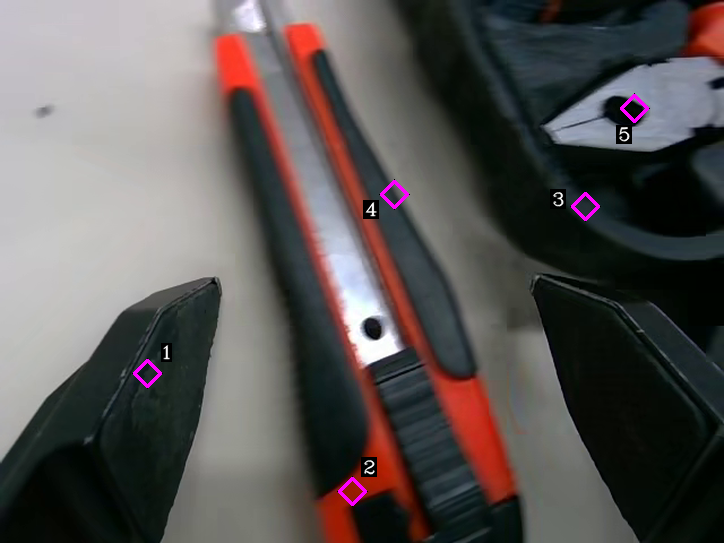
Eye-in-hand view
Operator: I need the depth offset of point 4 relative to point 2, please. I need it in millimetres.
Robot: approx. 24 mm
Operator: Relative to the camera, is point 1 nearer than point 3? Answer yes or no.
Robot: yes
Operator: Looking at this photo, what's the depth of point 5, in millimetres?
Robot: approx. 105 mm
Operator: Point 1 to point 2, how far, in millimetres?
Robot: approx. 43 mm
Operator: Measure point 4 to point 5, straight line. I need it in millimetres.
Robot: approx. 61 mm
